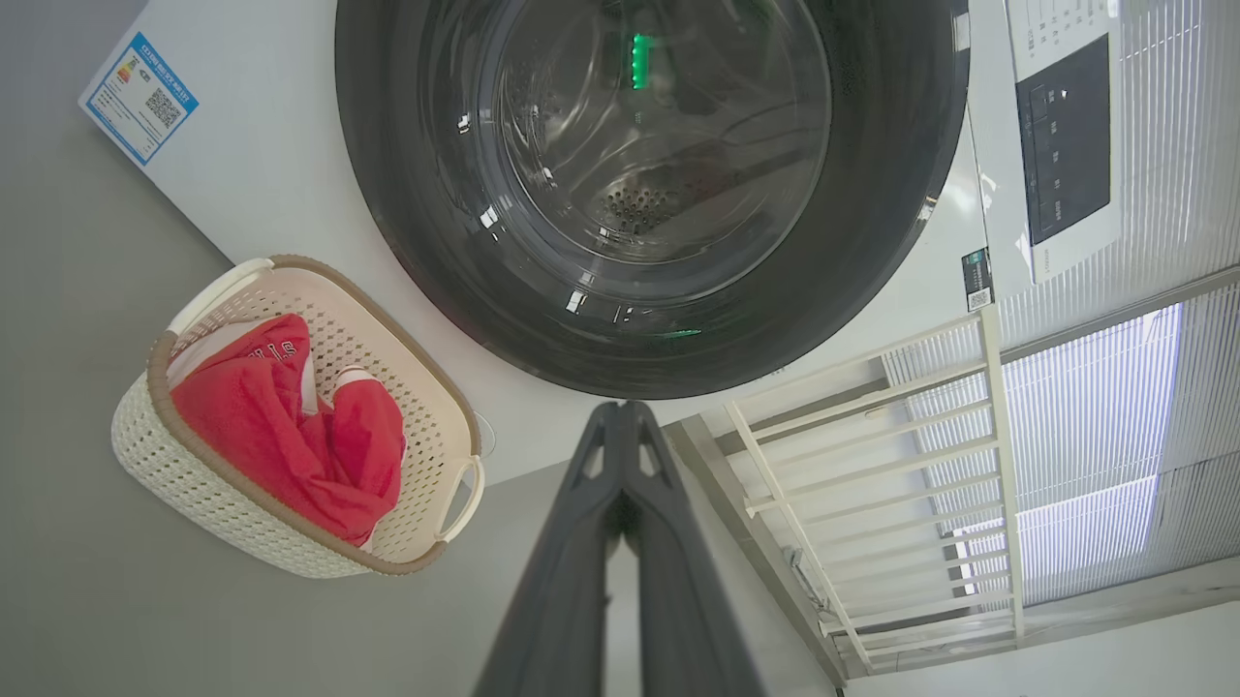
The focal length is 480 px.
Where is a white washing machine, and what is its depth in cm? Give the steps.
Pixel: (661, 199)
Edges: (211, 241), (1109, 241)
Span in pixels = 1109 - 211 = 898 px
True span ~ 88.7 cm
Distance from the camera = focal length * true span / span in pixels = 480 * 88.7 / 898 = 47.4 cm
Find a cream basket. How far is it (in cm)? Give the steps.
Pixel: (273, 287)
Edges: (228, 542), (394, 322)
Span in pixels = sqrt((394 - 228)**2 + (542 - 322)**2) = 276 px
True span ~ 23.3 cm
Distance from the camera = focal length * true span / span in pixels = 480 * 23.3 / 276 = 40.5 cm
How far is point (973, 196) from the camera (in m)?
0.401
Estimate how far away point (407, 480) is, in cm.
50.3
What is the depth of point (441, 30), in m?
0.340
